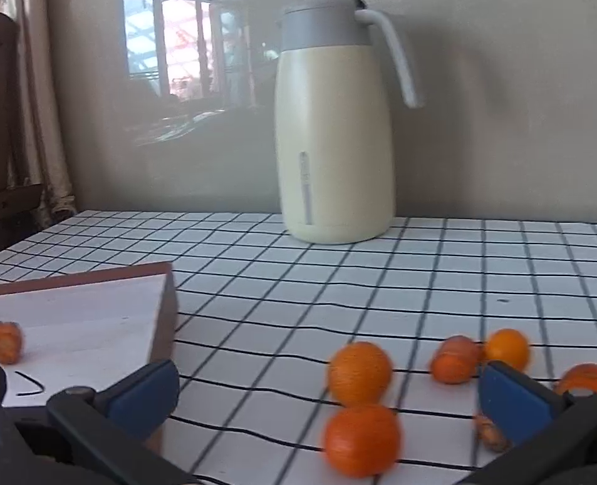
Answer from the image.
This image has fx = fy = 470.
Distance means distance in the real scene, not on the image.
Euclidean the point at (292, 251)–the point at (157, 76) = 15.8 in
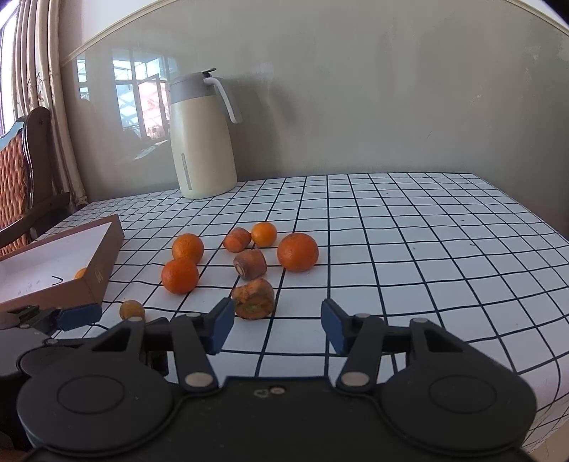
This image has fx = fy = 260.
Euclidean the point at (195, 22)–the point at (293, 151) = 17.6 in
